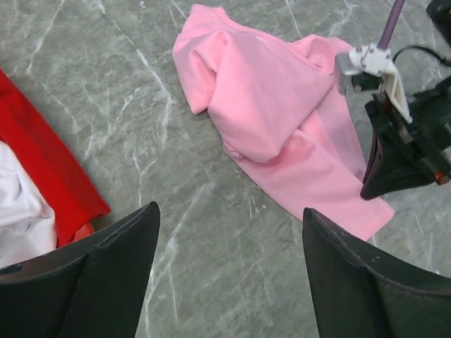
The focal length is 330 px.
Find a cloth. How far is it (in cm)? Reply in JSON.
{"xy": [269, 94], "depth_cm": 40.4}
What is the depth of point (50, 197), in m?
0.29
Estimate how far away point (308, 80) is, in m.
0.47
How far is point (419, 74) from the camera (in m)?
0.55
